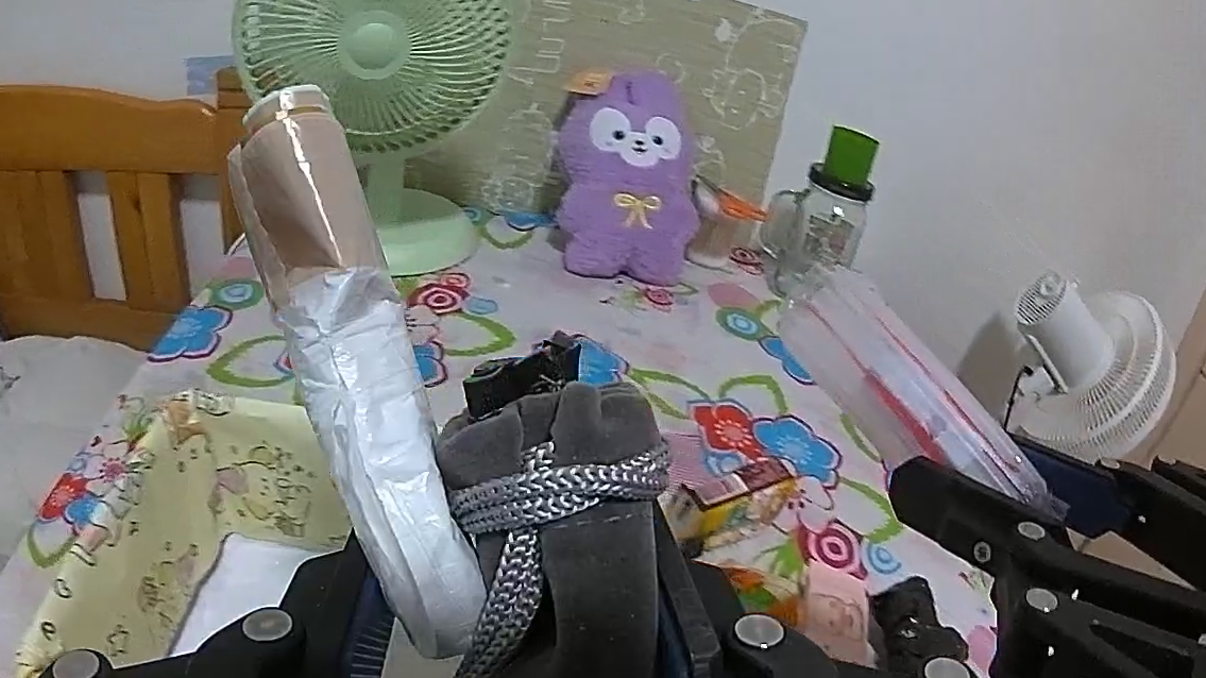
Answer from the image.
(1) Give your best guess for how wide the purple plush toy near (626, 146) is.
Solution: About 123mm across.
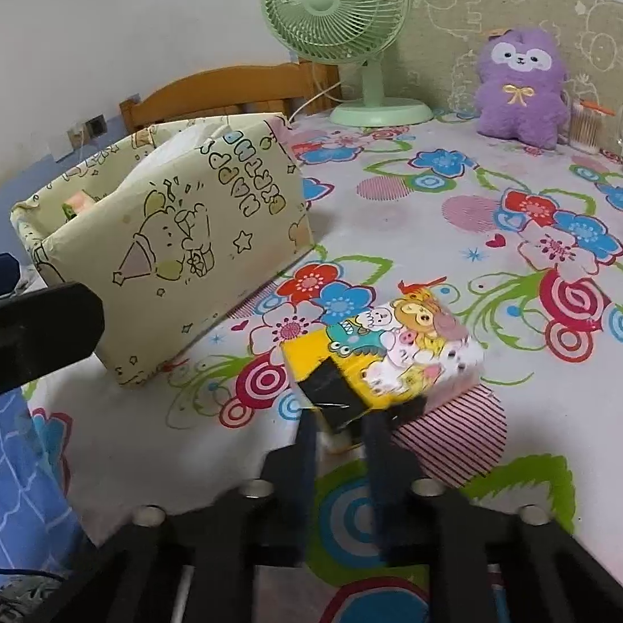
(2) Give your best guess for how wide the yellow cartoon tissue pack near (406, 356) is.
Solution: About 51mm across.
